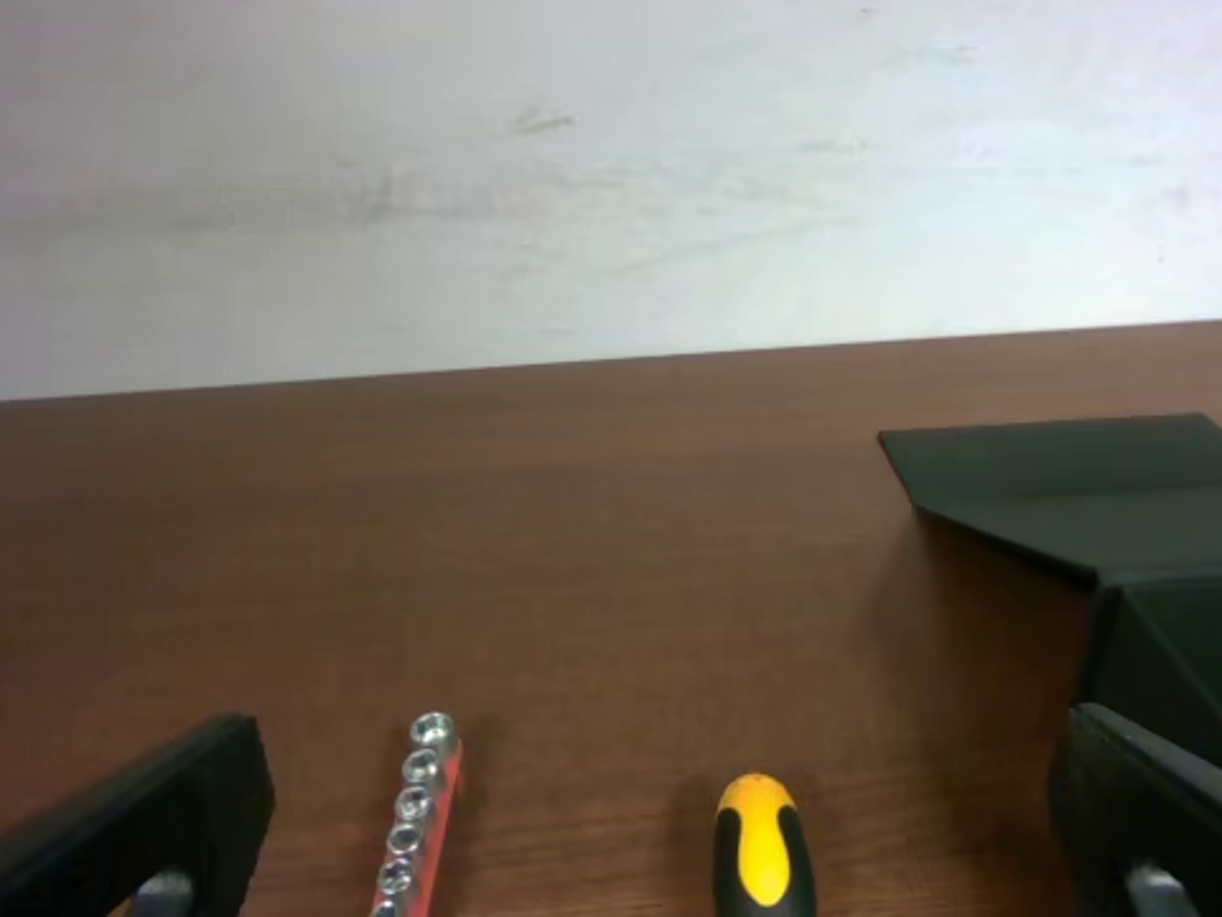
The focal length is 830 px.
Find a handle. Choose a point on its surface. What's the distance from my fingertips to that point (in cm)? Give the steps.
Where the fingertips would meet: at (656, 754), depth ≈ 9.5 cm
Handle: at (759, 852), depth ≈ 23.4 cm
Forward = object depth - fingertip depth = 23.4 - 9.5 = 13.9 cm
Right of the fingertips ≈ 2.8 cm
Down from the fingertips ≈ 7.7 cm
Straight-line distance = sqrt(forward^2 + right^2 + down^2) = sqrt(13.9^2 + 2.8^2 + 7.7^2) = 16.1 cm
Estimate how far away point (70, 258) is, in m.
0.542
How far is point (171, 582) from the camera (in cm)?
40.0
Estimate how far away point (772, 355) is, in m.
0.606
